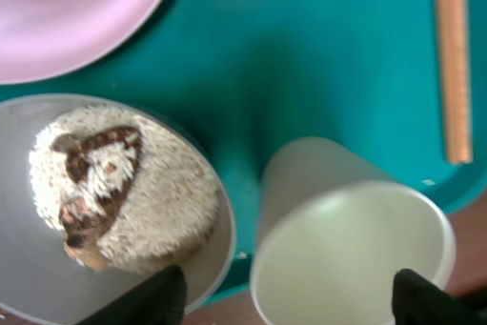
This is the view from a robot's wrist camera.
Compared with the jaws, the white-pink plate at [49, 36] is further to the left in the image.
From the bowl at [47, 290], the spot where the white-pink plate at [49, 36] is lies, in the camera's frame, 2.3 centimetres right, 11.8 centimetres up and 2.8 centimetres back.
